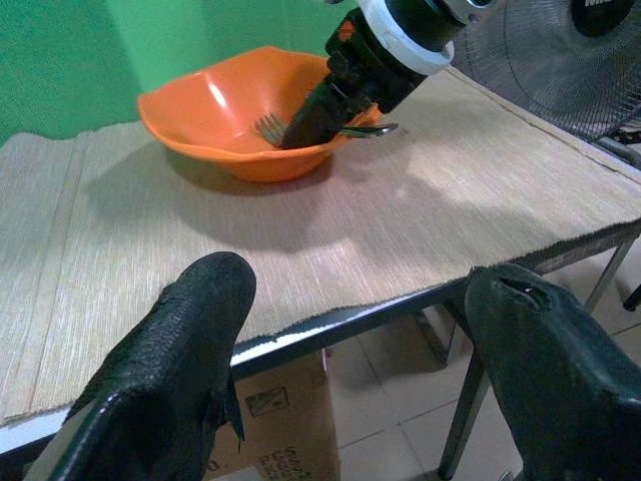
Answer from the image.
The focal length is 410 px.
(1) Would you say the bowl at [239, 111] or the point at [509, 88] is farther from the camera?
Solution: point at [509, 88]
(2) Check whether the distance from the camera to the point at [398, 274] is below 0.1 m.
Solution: No.
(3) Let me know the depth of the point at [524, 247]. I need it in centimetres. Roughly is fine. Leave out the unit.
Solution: 26
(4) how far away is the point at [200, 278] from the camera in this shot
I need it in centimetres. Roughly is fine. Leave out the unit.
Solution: 8
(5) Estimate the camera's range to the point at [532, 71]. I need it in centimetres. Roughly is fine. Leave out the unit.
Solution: 61
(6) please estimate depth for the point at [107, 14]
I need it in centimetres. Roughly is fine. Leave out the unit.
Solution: 36
